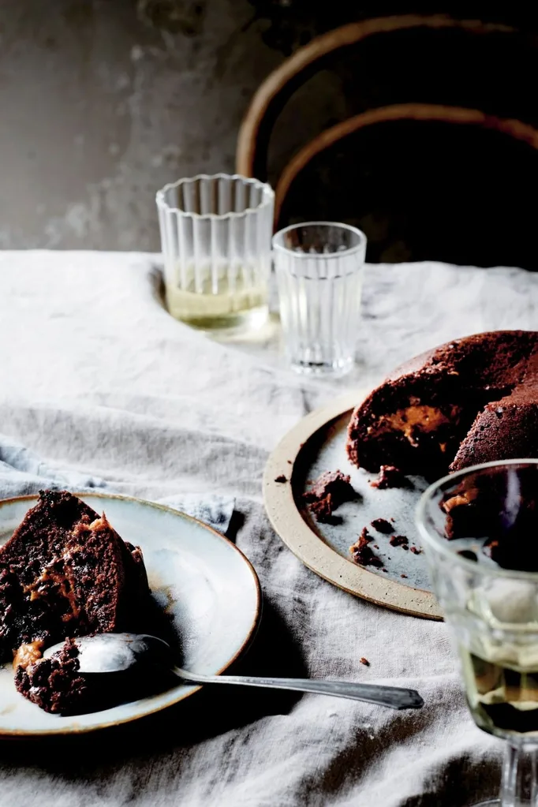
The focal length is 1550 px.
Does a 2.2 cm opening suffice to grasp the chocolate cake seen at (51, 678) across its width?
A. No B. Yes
A
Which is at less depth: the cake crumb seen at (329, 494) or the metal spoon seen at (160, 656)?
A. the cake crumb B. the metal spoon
B
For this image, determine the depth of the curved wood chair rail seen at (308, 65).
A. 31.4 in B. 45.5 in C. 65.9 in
B
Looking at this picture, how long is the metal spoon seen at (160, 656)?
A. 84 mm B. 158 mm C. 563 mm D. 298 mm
B
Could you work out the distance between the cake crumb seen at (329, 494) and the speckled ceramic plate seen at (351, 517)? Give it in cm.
1.7 cm.
